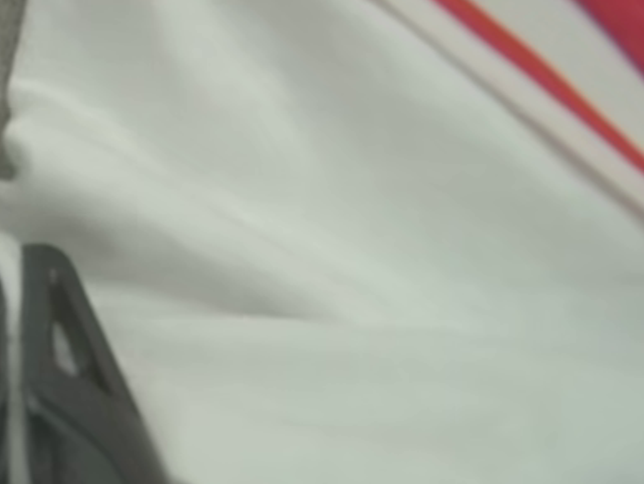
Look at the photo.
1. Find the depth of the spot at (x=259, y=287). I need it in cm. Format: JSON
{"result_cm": 10.2}
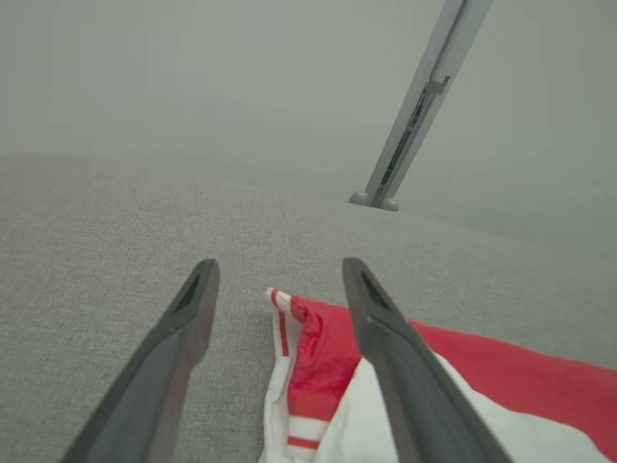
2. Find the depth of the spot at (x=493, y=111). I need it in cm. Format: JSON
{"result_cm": 64.5}
